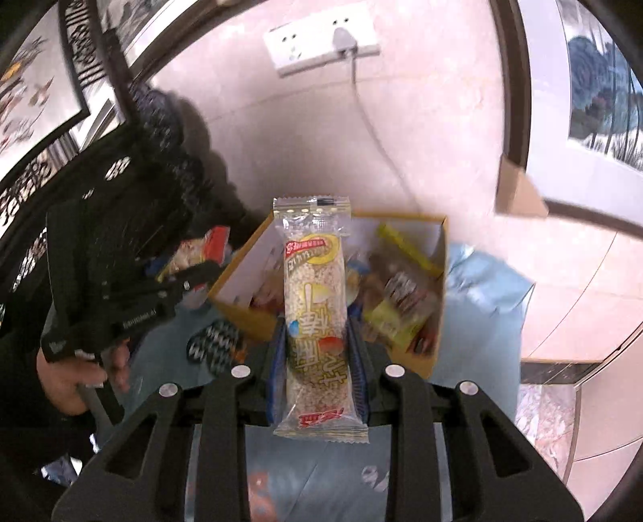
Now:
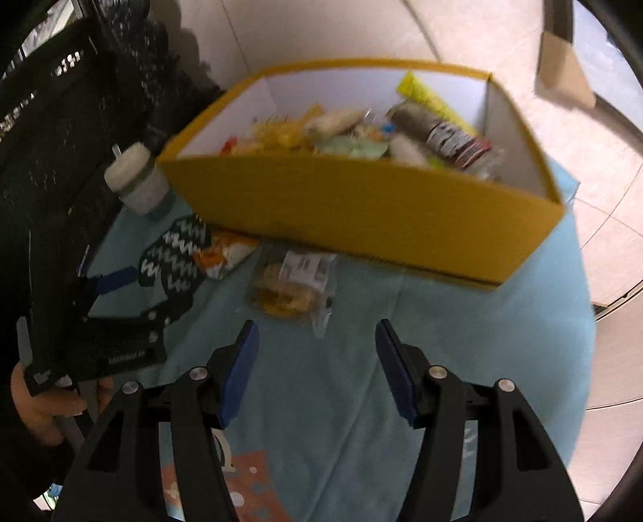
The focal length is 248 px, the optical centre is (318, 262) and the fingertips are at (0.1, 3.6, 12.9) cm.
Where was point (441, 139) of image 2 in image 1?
[392, 289]
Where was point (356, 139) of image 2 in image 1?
[340, 283]
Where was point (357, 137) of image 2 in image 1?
[341, 281]
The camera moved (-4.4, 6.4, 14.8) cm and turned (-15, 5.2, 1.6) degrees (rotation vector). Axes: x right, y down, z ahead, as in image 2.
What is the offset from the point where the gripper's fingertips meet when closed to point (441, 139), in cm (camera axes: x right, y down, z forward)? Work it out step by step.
Same point in image 1: (392, 289)
Lens distortion: too large to triangulate
Depth by eye ≈ 19.4 cm
Right of the camera ≈ 11.7 cm
Down from the camera ≈ -11.7 cm
From the fingertips = (right, down, depth) - fingertips = (11.7, -11.7, 19.4) - (0.1, 3.6, 12.9) = (11.6, -15.3, 6.5) cm
Between the fingers? no
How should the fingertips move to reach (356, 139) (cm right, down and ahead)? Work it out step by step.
Same point in image 1: (340, 283)
Lens distortion: too large to triangulate
Depth by eye ≈ 24.6 cm
Right of the camera ≈ 4.2 cm
Down from the camera ≈ -13.5 cm
From the fingertips = (right, down, depth) - fingertips = (4.2, -13.5, 24.6) - (0.1, 3.6, 12.9) = (4.1, -17.1, 11.7) cm
Between the fingers? no
